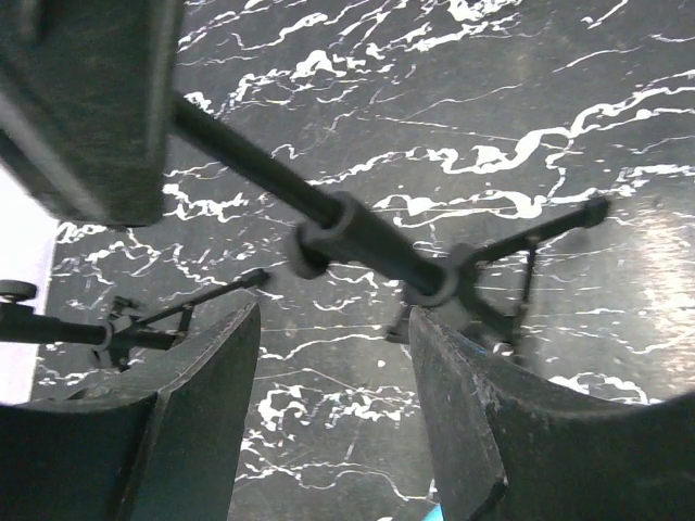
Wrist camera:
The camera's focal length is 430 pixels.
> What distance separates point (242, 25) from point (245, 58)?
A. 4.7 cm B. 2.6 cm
A
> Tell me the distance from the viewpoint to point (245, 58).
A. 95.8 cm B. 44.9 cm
B
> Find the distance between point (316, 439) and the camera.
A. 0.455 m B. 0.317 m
B
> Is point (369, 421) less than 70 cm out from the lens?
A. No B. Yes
B
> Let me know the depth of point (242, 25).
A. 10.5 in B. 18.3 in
B
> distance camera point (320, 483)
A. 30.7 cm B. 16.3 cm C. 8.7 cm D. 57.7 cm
A
